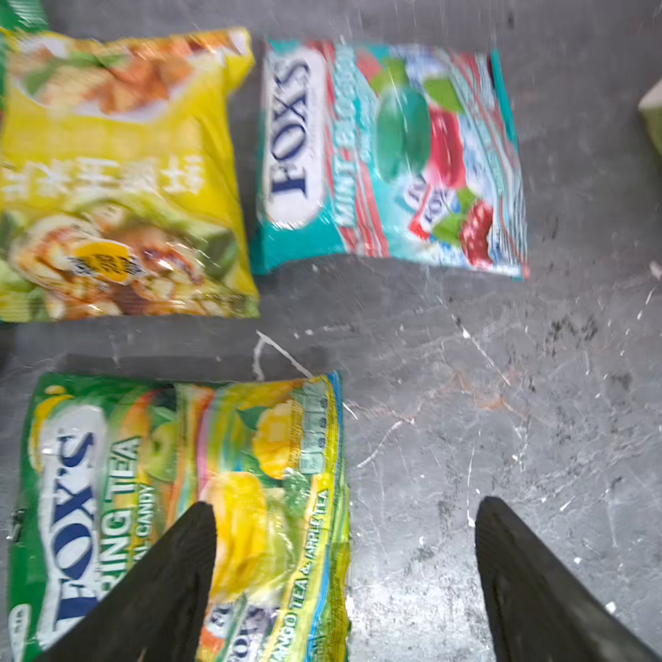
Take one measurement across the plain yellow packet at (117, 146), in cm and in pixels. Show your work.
Actual size ≈ 13.0 cm
Edges: (115, 41), (121, 316)
Size in the image = sqrt((121 - 115)^2 + (316 - 41)^2) = 275 px
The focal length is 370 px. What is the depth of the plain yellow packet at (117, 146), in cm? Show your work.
Depth = focal length * actual size / size in the image = 370 * 13.0 / 275 = 17.5 cm
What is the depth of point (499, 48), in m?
0.243
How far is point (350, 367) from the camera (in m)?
0.205
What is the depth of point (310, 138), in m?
0.184
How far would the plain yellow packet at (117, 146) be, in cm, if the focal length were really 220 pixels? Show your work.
Depth = focal length * actual size / size in the image = 220 * 13.0 / 275 = 10.4 cm
